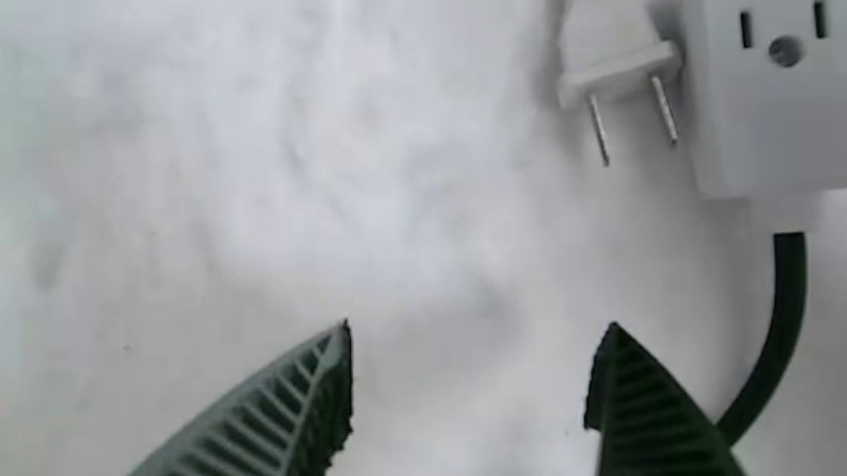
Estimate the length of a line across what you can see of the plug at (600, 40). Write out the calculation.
Physical size ~ 2.0 cm
Endpoints: (559, 39), (670, 42)
Apparent size = sqrt((670 - 559)**2 + (42 - 39)**2) = 111 px
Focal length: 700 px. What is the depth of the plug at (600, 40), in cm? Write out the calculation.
Depth = focal length * physical size / apparent size = 700 * 2.0 / 111 = 12.6 cm
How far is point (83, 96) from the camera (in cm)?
15.3
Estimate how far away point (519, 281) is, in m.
0.138
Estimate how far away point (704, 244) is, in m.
0.132
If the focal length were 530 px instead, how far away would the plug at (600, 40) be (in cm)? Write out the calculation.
Depth = focal length * physical size / apparent size = 530 * 2.0 / 111 = 9.5 cm
